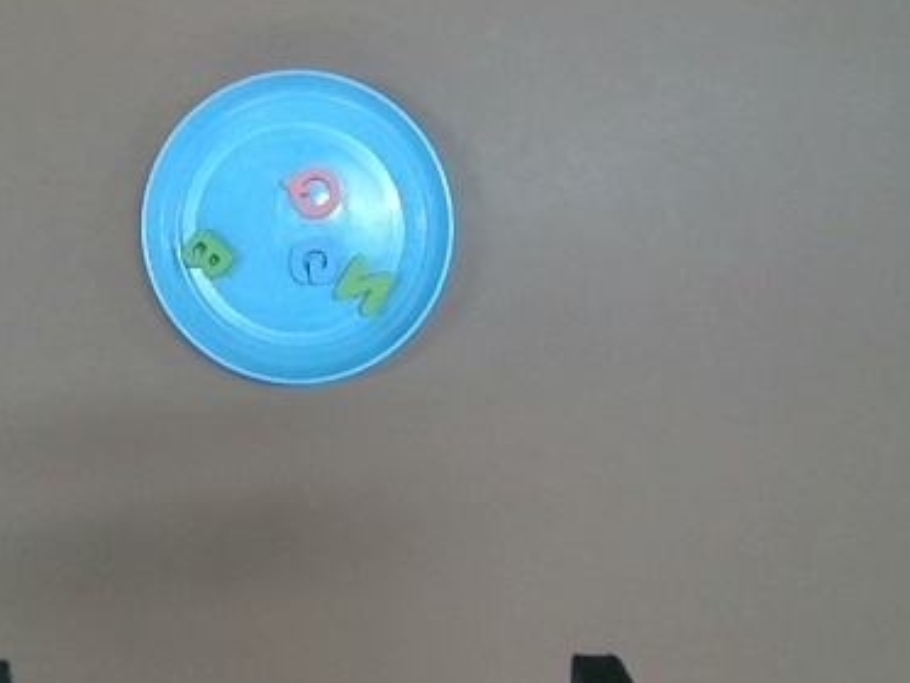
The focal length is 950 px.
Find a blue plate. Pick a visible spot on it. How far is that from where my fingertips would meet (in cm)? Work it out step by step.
Where the fingertips would meet: pixel (292, 674), depth: about 16.4 cm
Blue plate: pixel (296, 203), depth: about 61.5 cm
Forward = object depth - fingertip depth = 61.5 - 16.4 = 45.1 cm
Right of the fingertips: about -2.7 cm
Down from the fingertips: about -14.2 cm
Total distance = sqrt(forward^2 + right^2 + down^2) = sqrt(45.1^2 + (-2.7)^2 + (-14.2)^2) = 47.4 cm
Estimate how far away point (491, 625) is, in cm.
63.2
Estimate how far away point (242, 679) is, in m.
0.642
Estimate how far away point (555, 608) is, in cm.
63.0
